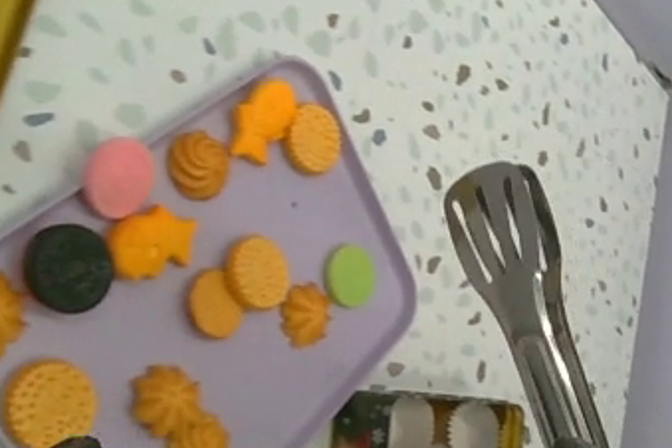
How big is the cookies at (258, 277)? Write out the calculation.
True size ≈ 4.7 cm
Edges: (245, 237), (269, 308)
Apparent size = √((269 - 245)² + (308 - 237)²) = 75 px
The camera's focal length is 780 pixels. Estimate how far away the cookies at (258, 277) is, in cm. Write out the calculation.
Depth = focal length × true size / apparent size = 780 × 4.7 / 75 = 48.9 cm
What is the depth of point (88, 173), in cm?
39.9
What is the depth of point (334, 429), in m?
0.552
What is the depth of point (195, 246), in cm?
46.4
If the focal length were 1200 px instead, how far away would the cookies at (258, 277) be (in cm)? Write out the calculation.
Depth = focal length × true size / apparent size = 1200 × 4.7 / 75 = 75.2 cm
